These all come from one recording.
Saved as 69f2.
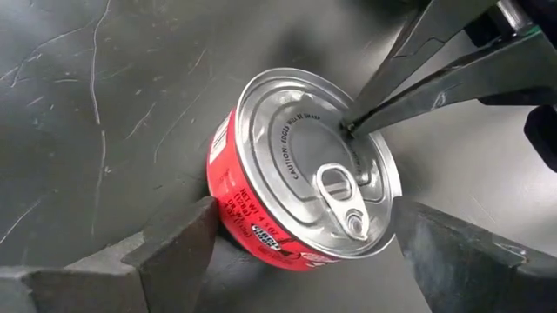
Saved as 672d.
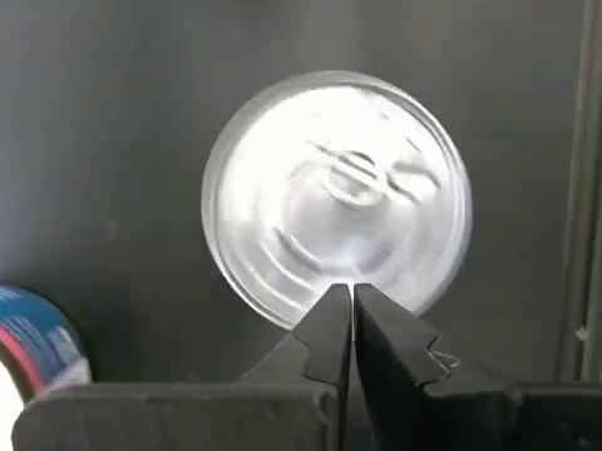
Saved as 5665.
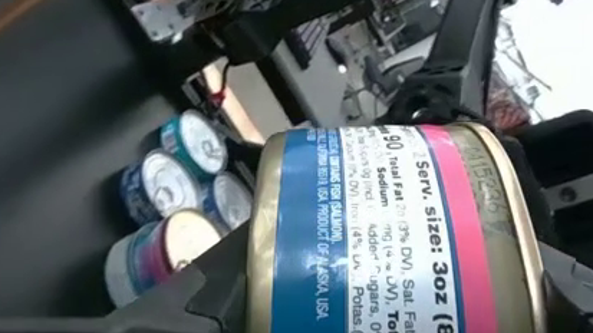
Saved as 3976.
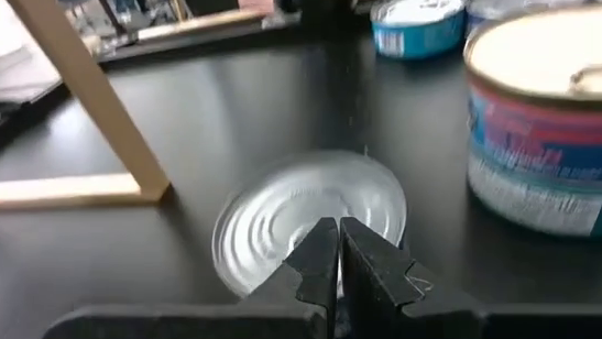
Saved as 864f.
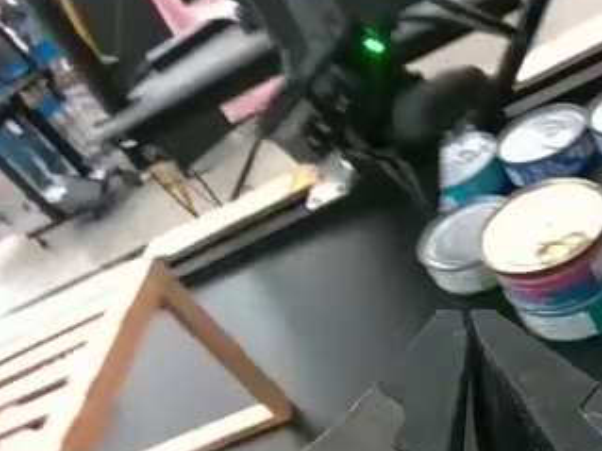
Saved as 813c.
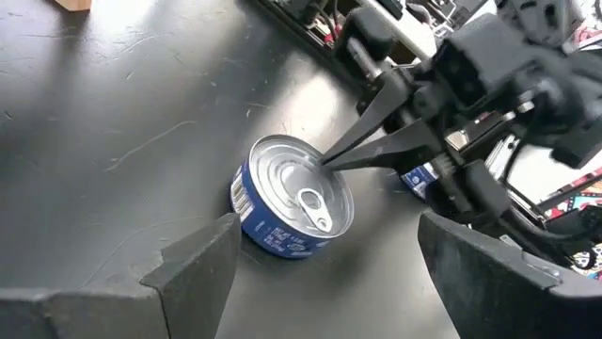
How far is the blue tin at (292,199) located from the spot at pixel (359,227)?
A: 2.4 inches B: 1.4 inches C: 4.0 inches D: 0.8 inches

C

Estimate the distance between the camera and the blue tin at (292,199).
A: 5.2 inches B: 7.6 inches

B

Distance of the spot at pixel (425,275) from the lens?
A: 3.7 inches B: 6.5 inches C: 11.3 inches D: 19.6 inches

C

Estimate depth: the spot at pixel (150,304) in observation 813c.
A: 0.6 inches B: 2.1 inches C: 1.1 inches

B

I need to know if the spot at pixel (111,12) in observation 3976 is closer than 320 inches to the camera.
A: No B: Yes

B

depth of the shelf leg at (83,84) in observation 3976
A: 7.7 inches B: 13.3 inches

A

